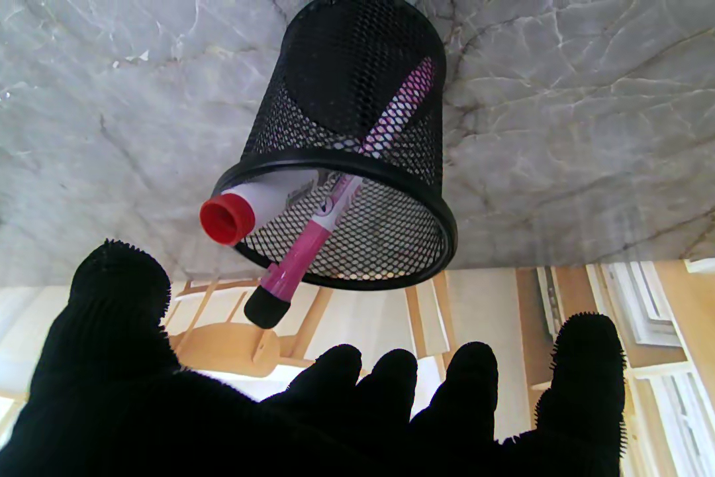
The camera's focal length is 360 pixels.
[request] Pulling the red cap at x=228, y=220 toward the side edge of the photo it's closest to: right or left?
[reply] left
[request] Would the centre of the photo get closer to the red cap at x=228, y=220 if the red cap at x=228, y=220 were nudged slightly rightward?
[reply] yes
